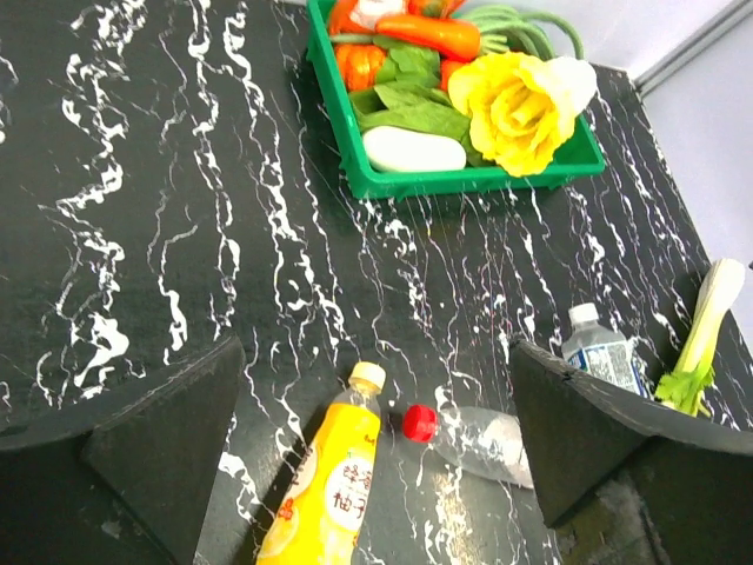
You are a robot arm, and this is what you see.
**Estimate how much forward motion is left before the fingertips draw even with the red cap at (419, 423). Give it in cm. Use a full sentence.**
Projected onto the approach axis, the distance from the fingertips to the red cap at (419, 423) comes to 9.0 cm.

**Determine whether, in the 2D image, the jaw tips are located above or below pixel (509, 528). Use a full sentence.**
The jaw tips appear above pixel (509, 528) in the 2D image.

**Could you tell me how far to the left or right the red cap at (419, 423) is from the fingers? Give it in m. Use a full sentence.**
To be in line with the red cap at (419, 423), the fingertips should slide 0.038 m to the right.

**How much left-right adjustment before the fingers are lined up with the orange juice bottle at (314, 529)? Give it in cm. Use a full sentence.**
The lateral move that lines the hand up with the orange juice bottle at (314, 529) is 4.3 cm to the left.

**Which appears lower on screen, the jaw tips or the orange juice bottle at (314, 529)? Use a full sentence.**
In the picture, the orange juice bottle at (314, 529) appears lower than the jaw tips.

